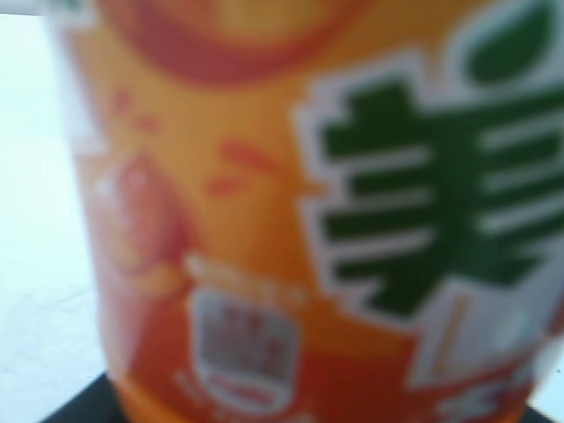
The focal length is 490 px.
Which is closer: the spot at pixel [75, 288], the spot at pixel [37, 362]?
spot at pixel [37, 362]
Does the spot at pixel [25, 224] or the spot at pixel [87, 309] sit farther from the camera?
spot at pixel [25, 224]
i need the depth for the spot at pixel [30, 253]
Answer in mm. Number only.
232
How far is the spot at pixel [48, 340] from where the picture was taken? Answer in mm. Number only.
192
